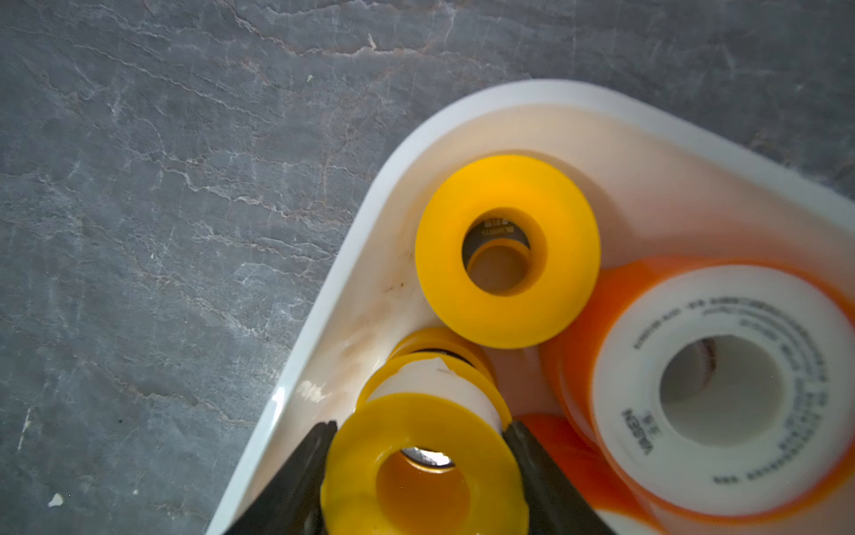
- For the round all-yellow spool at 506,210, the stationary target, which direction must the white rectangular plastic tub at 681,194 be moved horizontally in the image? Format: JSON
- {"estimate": "left"}
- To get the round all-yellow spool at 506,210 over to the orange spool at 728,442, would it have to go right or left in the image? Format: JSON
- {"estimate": "right"}
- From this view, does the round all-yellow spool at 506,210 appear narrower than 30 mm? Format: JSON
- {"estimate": false}
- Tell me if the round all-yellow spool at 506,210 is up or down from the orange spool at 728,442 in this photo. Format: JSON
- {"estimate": "up"}
